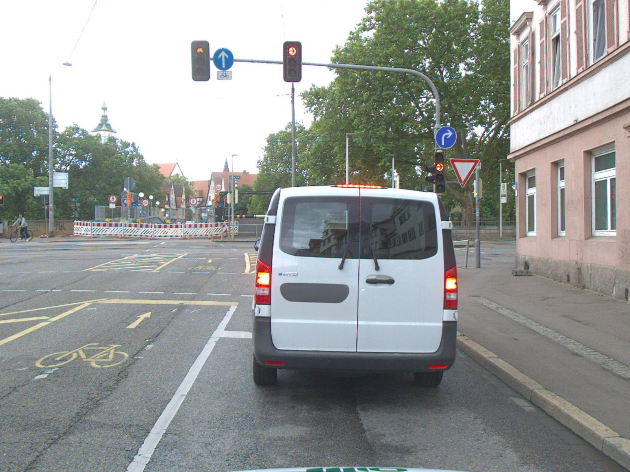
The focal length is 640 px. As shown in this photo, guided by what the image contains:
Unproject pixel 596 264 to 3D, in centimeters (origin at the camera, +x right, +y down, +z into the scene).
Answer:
(599, 58, 1346)

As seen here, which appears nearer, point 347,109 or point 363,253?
point 363,253

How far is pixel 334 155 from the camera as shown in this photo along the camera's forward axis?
48.7m

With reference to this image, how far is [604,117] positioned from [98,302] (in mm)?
10405

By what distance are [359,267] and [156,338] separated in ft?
13.4

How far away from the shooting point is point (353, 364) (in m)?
5.35

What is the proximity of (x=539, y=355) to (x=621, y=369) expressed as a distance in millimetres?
861

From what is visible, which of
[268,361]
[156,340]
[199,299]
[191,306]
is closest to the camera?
[268,361]

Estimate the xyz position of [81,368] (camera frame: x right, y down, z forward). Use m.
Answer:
(-2.47, 1.34, 6.77)

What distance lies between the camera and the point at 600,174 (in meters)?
13.7

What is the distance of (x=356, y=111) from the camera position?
4260cm

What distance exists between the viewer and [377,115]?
46.5 m

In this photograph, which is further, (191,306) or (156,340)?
(191,306)

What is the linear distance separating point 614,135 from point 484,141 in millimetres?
37593

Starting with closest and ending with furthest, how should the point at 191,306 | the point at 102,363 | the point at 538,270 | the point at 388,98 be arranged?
the point at 102,363 < the point at 191,306 < the point at 538,270 < the point at 388,98

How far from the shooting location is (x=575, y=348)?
800 cm

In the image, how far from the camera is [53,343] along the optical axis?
8099 mm

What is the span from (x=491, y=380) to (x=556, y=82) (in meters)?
11.5

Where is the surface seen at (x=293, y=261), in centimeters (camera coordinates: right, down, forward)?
(-19, 21, 544)

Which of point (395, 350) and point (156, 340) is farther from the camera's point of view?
point (156, 340)

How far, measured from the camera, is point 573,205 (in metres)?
14.7

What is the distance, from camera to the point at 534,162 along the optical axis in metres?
17.5

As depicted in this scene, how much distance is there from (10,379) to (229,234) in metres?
41.2
